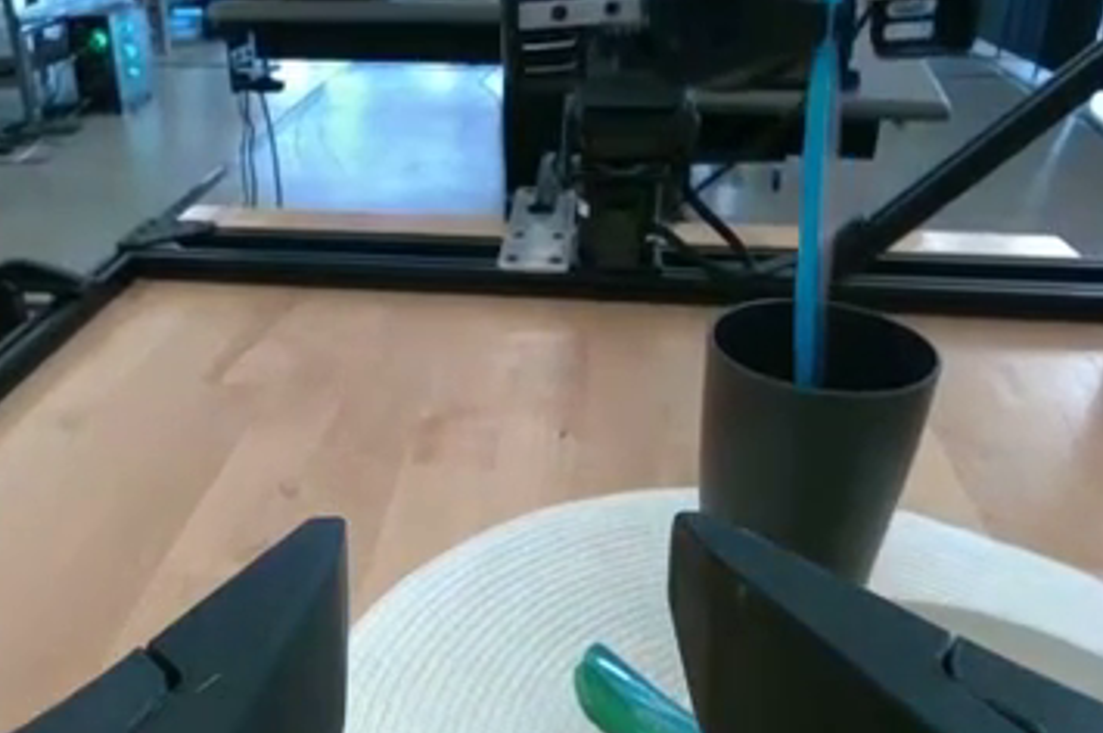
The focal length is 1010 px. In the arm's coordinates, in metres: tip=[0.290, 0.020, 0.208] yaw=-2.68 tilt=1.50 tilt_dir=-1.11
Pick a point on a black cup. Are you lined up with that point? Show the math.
Black cup: pixel (812, 445)
Where the gripper would land if lowered vertically: below the image
Gap right in the image ≈ 0.119 m
Gap up in the image ≈ 0.194 m
Image right, in the arm's axes = (cos(yaw), sin(yaw)) = (cos(-2.68), sin(-2.68)) = (-0.895, -0.445)
Image up, in the arm's axes = (-sin(yaw), cos(yaw)) = (0.445, -0.895)
Move = gap right · image right + gap up · image up = 0.119 · (-0.895, -0.445) + 0.194 · (0.445, -0.895) = (-0.020, -0.227) m
Goal = tip + move = (0.290, 0.020) + (-0.020, -0.227) = (0.270, -0.207) m
Distance to move = √((-0.020)² + (-0.227)²) = 0.228 m
Lined up (within 0.02 m)? 0.228 ≥ 0.02, so no
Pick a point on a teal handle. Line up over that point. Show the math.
Teal handle: pixel (632, 709)
Where the gripper would land if lowered vertically: below the image
Gap right in the image ≈ 0.045 m
Gap up in the image ≈ 0.104 m
Image right, in the arm's axes = (cos(yaw), sin(yaw)) = (cos(-2.68), sin(-2.68)) = (-0.895, -0.445)
Image up, in the arm's axes = (-sin(yaw), cos(yaw)) = (0.445, -0.895)
Move = gap right · image right + gap up · image up = 0.045 · (-0.895, -0.445) + 0.104 · (0.445, -0.895) = (0.006, -0.113) m
Goal = tip + move = (0.290, 0.020) + (0.006, -0.113) = (0.296, -0.093) m
Distance to move = √(0.006² + (-0.113)²) = 0.113 m
Already lined up (within 0.02 m)? 0.113 ≥ 0.02, so no
